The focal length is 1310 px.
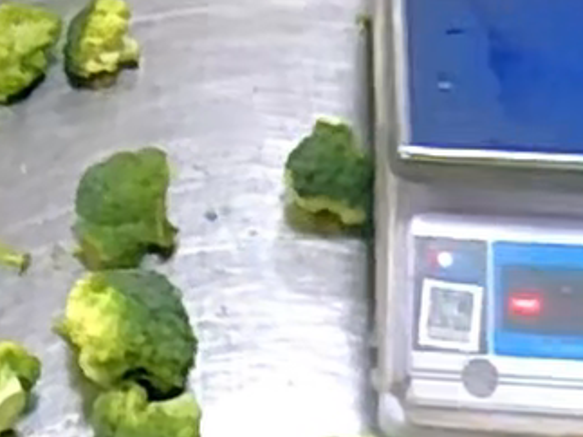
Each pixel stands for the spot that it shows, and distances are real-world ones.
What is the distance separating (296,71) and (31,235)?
0.177 meters

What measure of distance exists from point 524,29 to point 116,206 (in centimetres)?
19.9

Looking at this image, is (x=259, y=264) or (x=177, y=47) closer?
(x=259, y=264)

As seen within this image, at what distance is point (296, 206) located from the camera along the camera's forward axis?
649 mm

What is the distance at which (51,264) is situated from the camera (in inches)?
24.99

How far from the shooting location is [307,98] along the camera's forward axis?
0.707 m

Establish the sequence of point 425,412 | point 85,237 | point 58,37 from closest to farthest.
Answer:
point 425,412 → point 85,237 → point 58,37

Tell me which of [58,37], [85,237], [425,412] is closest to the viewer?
[425,412]

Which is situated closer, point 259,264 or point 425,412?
point 425,412

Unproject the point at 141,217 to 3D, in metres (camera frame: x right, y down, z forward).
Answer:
(-0.070, 0.000, 0.612)

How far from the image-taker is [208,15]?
0.750 meters

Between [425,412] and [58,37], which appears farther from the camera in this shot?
[58,37]

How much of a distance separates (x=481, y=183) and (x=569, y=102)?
5.3cm

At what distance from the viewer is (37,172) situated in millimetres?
671

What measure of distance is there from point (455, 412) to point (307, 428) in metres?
0.075

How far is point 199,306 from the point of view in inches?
24.61

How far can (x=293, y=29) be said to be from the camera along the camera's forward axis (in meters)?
0.738

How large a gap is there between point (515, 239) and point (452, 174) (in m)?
0.038

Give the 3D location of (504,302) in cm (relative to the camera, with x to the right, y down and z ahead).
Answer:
(8.8, 3.5, 55.9)

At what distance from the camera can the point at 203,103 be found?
708 mm

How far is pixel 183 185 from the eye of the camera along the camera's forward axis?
2.199 feet

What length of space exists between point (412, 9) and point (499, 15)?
3.9 cm

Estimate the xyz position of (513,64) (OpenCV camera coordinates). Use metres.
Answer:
(0.094, -0.066, 0.575)
